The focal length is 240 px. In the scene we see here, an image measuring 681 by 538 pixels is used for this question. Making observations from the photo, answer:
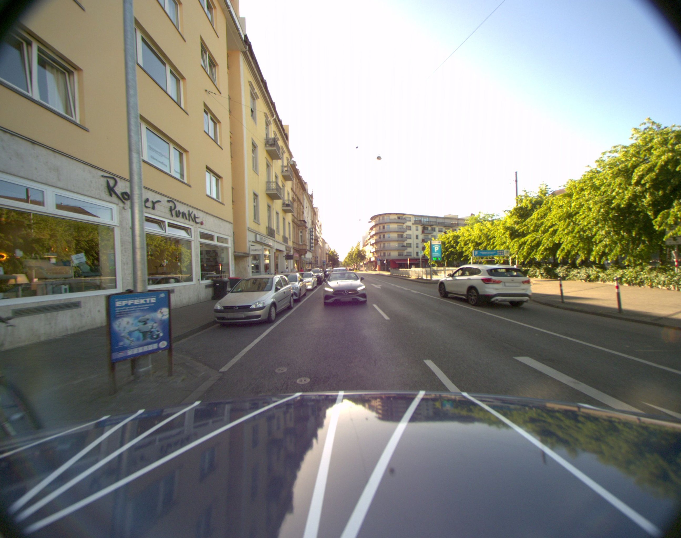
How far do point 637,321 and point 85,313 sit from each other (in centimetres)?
1568

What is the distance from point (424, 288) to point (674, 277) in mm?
12348

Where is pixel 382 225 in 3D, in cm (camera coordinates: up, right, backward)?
(1464, 1286, -7580)

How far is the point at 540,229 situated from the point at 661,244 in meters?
9.31

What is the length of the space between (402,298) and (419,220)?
7182 cm

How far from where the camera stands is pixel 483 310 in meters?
8.24

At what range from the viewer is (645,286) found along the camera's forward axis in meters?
12.0

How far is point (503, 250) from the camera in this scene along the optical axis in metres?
25.7

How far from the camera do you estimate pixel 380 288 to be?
19.5 meters

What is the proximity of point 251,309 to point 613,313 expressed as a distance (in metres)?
12.2

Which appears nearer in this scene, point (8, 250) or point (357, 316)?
point (357, 316)

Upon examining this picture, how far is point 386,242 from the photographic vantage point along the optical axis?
2961 inches

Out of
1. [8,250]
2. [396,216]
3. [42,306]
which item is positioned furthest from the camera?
[396,216]

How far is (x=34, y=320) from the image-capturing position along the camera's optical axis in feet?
16.8

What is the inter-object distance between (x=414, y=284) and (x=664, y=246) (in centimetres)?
1541

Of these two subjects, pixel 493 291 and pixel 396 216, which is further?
pixel 396 216

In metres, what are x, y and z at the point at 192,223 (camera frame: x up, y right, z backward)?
(2.12, -6.63, -10.60)

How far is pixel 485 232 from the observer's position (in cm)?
3258

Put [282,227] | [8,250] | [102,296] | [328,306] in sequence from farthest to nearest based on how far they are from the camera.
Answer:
1. [282,227]
2. [8,250]
3. [328,306]
4. [102,296]

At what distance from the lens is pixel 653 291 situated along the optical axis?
11.4m

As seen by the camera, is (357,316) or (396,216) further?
(396,216)

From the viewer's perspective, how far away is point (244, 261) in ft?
55.1

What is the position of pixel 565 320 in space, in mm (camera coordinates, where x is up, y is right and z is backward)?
(-1628, 7522, -8042)
